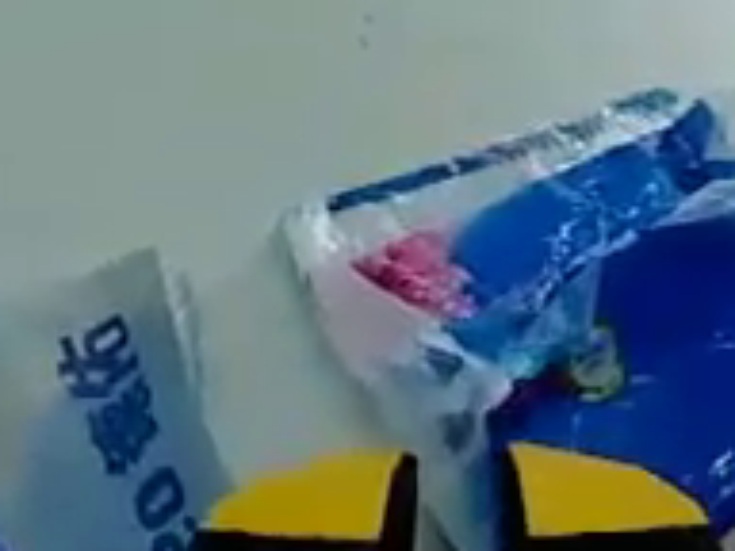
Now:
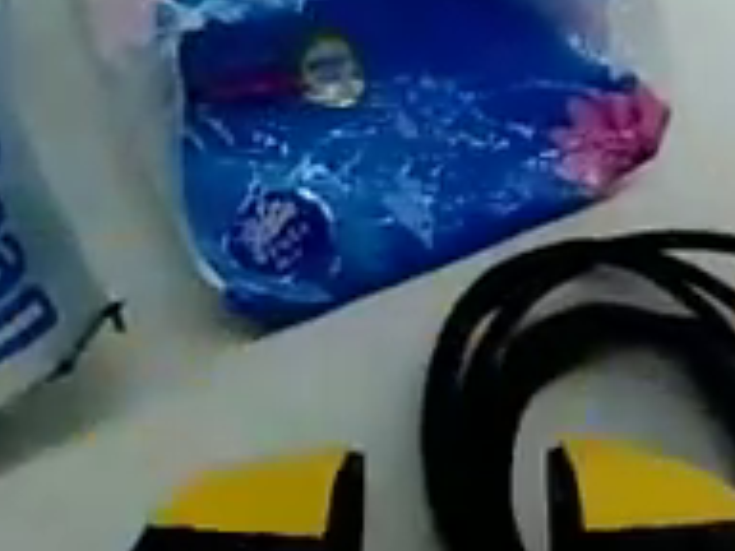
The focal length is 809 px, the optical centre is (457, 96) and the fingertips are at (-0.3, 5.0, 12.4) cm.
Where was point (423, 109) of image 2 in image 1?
[680, 379]
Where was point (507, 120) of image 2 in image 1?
out of view
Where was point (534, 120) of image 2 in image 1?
out of view
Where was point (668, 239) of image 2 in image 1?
out of view
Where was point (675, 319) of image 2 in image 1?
out of view
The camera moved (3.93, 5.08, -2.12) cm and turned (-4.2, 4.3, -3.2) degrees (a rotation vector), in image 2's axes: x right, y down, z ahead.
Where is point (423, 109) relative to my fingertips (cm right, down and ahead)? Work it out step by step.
Match in image 1: (680, 379)
Lens distortion: too large to triangulate
Depth by eye ≈ 18.9 cm
Right of the camera = (x − centre x) × depth ÷ focal length = (423 − 457) × 18.9 ÷ 809 = -0.8 cm
Down from the camera = (y − centre y) × depth ÷ focal length = (109 − 96) × 18.9 ÷ 809 = 0.3 cm
From the fingertips = (right, down, depth) − fingertips = (-0.8, 0.3, 18.9) − (-0.3, 5.0, 12.4) = (-0.5, -4.7, 6.5) cm
Between the fingers? no
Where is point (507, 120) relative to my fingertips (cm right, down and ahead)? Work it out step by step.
Match in image 1: out of view, so can't triangulate
Depth by eye ≈ 19.7 cm
Right of the camera = (x − centre x) × depth ÷ focal length = (507 − 457) × 19.7 ÷ 809 = 1.2 cm
Down from the camera = (y − centre y) × depth ÷ focal length = (120 − 96) × 19.7 ÷ 809 = 0.6 cm
From the fingertips = (right, down, depth) − fingertips = (1.2, 0.6, 19.7) − (-0.3, 5.0, 12.4) = (1.5, -4.4, 7.3) cm
Between the fingers? no
